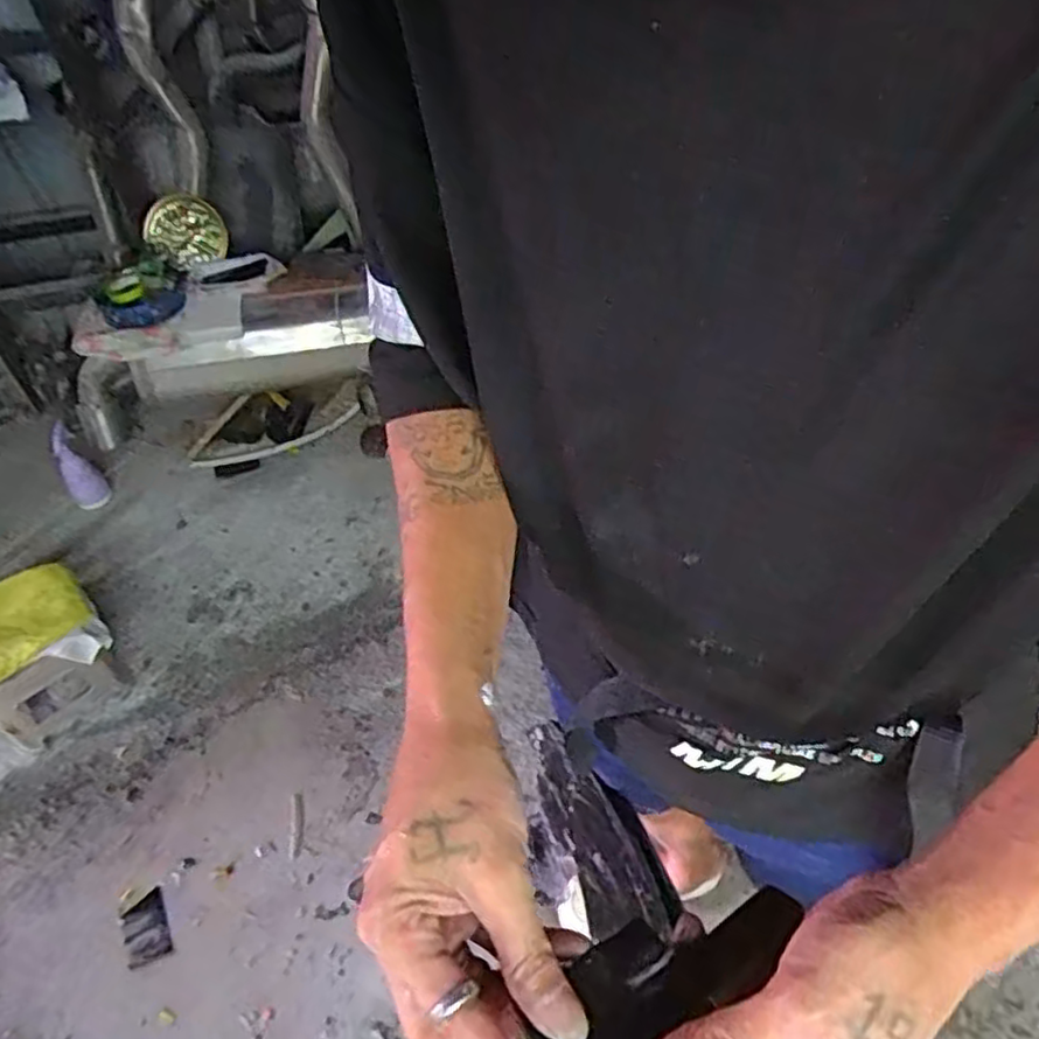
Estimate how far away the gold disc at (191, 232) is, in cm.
163.3
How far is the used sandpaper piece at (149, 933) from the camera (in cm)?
128.8
